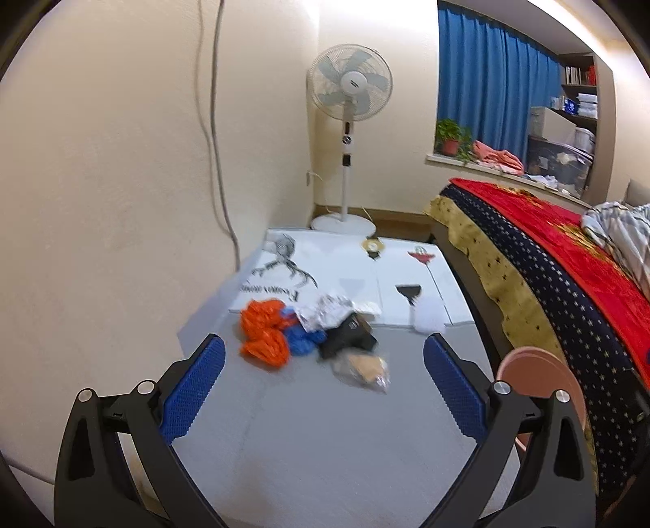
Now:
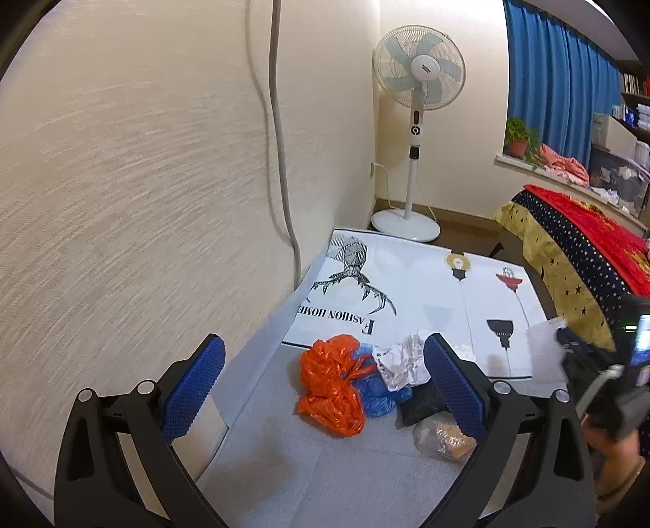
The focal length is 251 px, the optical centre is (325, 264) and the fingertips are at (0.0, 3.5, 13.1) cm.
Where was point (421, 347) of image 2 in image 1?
[333, 303]
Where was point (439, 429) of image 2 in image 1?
[350, 360]
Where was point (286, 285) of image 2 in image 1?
[229, 269]
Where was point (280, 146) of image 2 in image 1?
[218, 161]
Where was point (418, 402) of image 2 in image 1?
[332, 342]
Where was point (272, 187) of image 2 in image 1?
[214, 194]
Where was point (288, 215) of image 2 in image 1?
[227, 214]
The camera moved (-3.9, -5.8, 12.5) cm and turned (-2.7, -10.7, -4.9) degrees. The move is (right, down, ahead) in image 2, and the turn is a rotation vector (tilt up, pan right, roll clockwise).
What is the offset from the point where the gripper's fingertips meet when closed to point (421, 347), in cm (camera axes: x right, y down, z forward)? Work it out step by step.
Match in image 1: (333, 303)
Lens distortion: too large to triangulate
Depth ≈ 28.6 cm
Right of the camera ≈ 12.0 cm
Down from the camera ≈ 10.4 cm
Offset = (right, down, depth) - fingertips = (12.0, 10.4, 28.6) - (0.0, 3.5, 13.1) = (12.0, 6.9, 15.5) cm
Between the fingers? no
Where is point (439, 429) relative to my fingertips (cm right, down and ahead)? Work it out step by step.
Match in image 1: (350, 360)
Lens distortion: too large to triangulate
Depth ≈ 22.0 cm
Right of the camera ≈ 13.1 cm
Down from the camera ≈ 18.9 cm
Offset = (right, down, depth) - fingertips = (13.1, 18.9, 22.0) - (0.0, 3.5, 13.1) = (13.1, 15.4, 8.9) cm
Between the fingers? no
